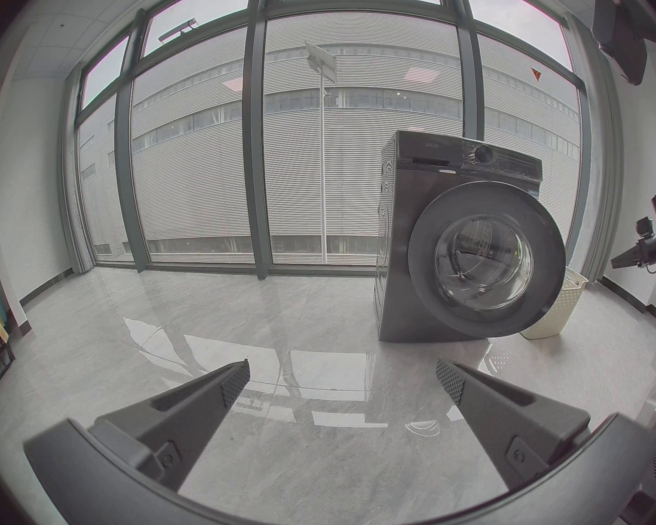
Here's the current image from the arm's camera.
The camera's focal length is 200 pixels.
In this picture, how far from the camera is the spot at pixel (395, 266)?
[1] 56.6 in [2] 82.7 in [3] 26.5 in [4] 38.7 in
3

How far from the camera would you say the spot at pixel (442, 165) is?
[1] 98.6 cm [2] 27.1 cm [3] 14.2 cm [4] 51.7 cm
4

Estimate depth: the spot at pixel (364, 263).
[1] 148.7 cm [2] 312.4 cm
1

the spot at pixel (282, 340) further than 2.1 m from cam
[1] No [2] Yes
1

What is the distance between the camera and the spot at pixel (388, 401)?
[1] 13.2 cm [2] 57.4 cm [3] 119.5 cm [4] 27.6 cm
2

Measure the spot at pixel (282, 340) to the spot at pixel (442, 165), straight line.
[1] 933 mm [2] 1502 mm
1

